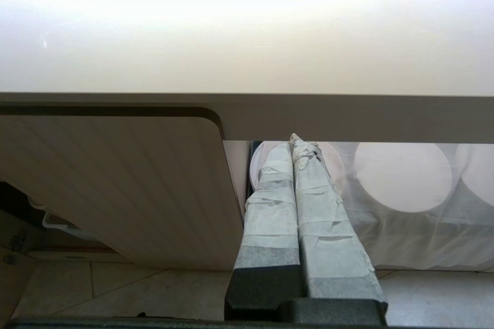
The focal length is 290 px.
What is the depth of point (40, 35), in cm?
37.0
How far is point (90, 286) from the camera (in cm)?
108.1
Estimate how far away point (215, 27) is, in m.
0.373
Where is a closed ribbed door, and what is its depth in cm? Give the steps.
Position in the image: (111, 183)
Opposite edges: (13, 185), (234, 194)
Apparent span = √((234 − 13)² + (194 − 185)²) = 221 px
Actual span ≈ 39.8 cm
Distance = focal length × actual span ÷ apparent span = 290 × 39.8 ÷ 221 = 52.2 cm
